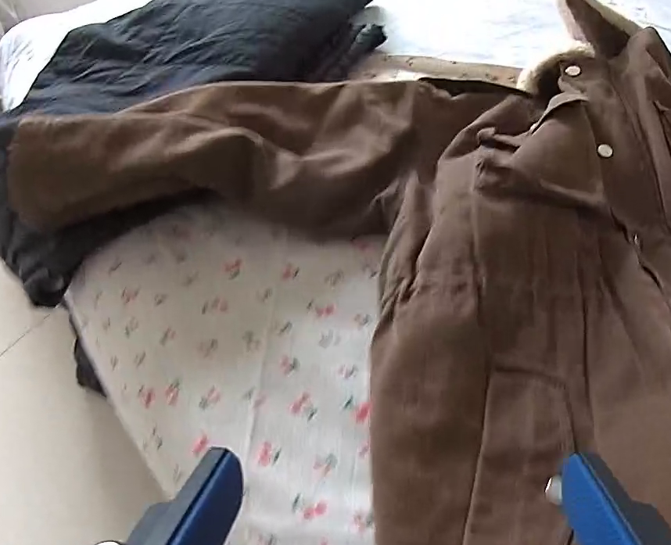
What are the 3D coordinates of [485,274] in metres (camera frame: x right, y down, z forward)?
(0.098, 0.000, 0.304)

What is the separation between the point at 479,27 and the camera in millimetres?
700

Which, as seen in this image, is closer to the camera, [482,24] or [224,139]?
[224,139]

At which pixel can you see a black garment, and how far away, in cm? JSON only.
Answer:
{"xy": [201, 35], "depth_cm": 53.2}

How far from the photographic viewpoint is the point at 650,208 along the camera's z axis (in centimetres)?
35.1

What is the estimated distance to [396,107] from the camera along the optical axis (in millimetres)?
427

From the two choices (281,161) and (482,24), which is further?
(482,24)

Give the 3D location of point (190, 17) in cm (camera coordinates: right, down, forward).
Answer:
(-20.2, -34.3, 55.7)

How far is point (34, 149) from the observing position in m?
0.375

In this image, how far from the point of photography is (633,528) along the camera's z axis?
68 mm

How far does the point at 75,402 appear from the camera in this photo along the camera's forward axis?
2.600 ft

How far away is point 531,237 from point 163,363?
0.287 m

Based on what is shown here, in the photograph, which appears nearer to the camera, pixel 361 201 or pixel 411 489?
pixel 411 489

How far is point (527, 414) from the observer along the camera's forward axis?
0.262 m

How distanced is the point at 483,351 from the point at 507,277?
0.054 meters

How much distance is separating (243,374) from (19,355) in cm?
83.6

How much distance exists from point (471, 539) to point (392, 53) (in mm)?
629

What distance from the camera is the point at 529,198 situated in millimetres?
330
